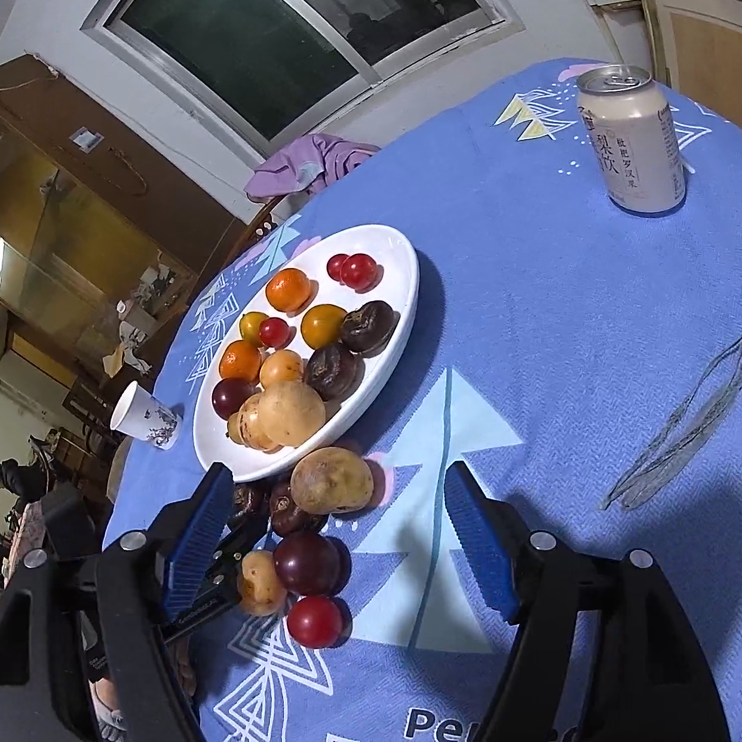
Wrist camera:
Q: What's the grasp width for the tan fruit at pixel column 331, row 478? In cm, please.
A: The tan fruit at pixel column 331, row 478: about 4.6 cm.
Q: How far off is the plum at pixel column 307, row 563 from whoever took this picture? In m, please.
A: Depth: 0.181 m.
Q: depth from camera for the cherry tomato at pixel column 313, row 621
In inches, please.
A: About 6.3 in.
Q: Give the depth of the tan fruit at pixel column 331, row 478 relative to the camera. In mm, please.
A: I'd estimate 187 mm.
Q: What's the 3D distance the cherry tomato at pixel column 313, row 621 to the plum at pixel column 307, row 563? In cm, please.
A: Around 3.4 cm.
